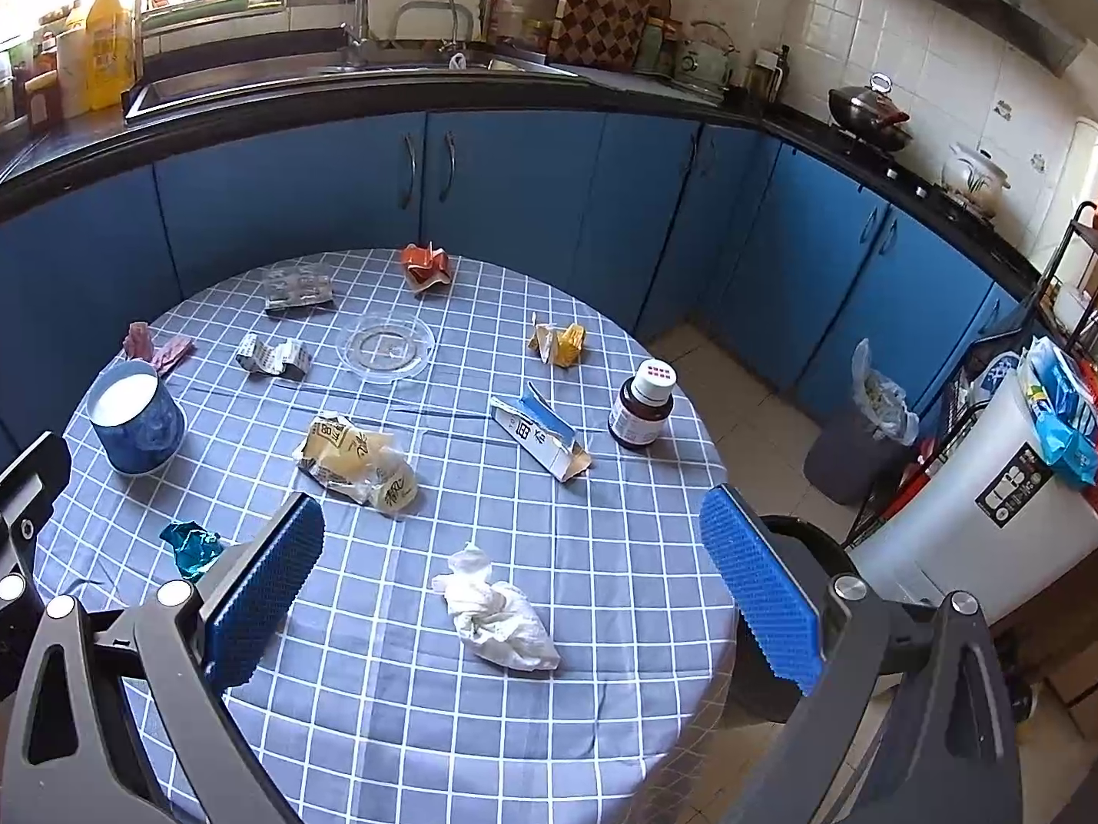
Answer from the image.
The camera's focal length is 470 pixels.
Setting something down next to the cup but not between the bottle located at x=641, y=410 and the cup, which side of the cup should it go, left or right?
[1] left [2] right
[1] left

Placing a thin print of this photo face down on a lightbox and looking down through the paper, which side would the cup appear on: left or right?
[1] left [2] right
[2] right

